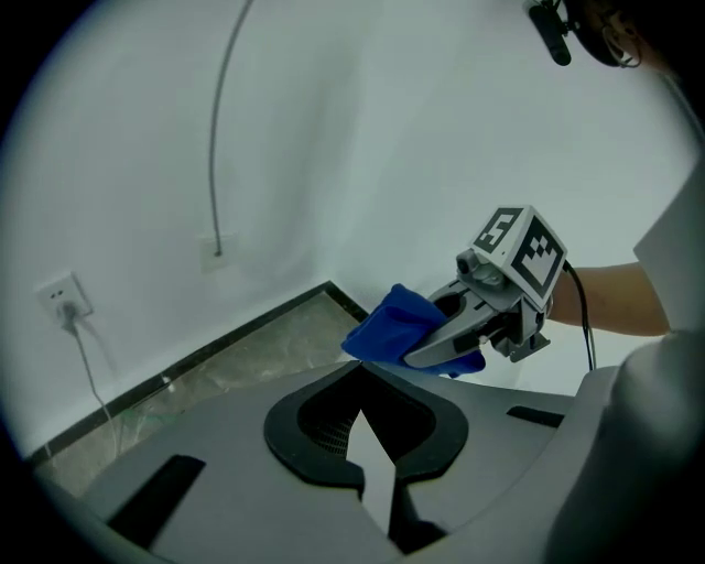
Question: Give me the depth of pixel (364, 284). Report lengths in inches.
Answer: About 34.1 in.

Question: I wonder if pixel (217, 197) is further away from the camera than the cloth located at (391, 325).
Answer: Yes.

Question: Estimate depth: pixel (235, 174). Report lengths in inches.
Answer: About 9.8 in.

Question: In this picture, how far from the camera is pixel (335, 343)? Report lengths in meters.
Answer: About 0.779 m.

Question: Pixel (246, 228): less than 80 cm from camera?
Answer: Yes.

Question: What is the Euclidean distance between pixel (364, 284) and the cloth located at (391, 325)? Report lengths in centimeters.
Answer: About 69.8 cm.

